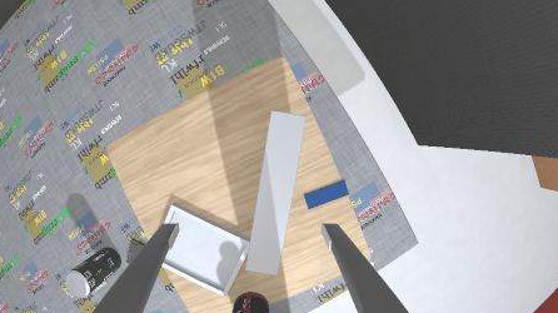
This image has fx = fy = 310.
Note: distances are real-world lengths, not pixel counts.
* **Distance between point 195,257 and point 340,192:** 28.8 centimetres
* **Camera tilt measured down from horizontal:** 86 degrees
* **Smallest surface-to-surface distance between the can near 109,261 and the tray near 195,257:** 7.4 centimetres
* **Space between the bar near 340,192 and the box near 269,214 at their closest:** 3.9 centimetres
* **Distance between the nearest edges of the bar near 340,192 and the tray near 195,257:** 11.3 centimetres
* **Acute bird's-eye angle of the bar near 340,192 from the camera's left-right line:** 20 degrees
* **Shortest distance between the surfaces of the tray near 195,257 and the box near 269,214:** 3.8 centimetres
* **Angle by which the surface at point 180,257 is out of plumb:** 90 degrees
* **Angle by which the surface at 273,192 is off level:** 0 degrees
